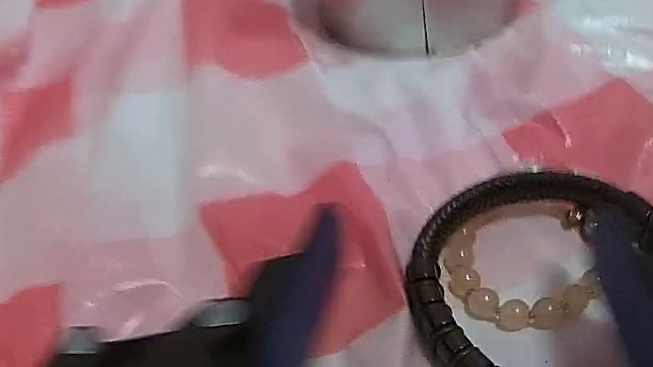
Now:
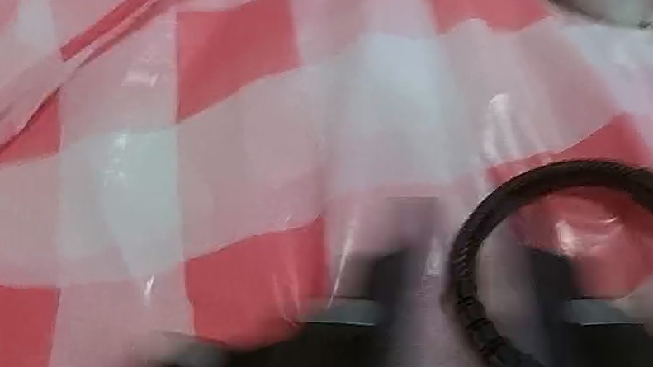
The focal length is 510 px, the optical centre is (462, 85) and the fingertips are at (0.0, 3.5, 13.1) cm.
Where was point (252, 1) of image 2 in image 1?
[56, 74]
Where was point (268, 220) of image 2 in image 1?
[35, 274]
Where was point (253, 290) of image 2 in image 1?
[33, 334]
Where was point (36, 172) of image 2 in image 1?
out of view
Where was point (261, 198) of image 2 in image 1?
[32, 255]
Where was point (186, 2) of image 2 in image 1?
[7, 82]
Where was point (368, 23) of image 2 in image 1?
[123, 85]
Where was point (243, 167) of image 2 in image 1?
[33, 224]
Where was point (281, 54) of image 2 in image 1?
[62, 123]
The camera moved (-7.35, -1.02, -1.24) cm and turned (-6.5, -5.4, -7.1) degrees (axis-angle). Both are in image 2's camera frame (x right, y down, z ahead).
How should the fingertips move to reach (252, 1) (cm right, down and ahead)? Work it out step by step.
Match in image 1: (56, 74)
Lens distortion: too large to triangulate
Depth by eye ≈ 19.9 cm
Right of the camera ≈ -8.8 cm
Down from the camera ≈ -3.5 cm
Offset = (right, down, depth) - fingertips = (-8.8, -3.5, 19.9) - (0.0, 3.5, 13.1) = (-8.8, -7.0, 6.8) cm
Between the fingers? no
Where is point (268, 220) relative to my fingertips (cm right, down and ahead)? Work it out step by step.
Match in image 1: (35, 274)
Lens distortion: too large to triangulate
Depth by eye ≈ 14.7 cm
Right of the camera ≈ -6.0 cm
Down from the camera ≈ 4.2 cm
Offset = (right, down, depth) - fingertips = (-6.0, 4.2, 14.7) - (0.0, 3.5, 13.1) = (-6.0, 0.7, 1.6) cm
Between the fingers? no
